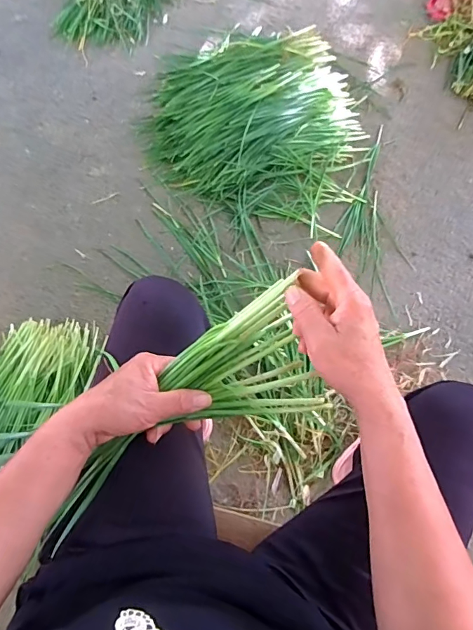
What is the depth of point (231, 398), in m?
0.362
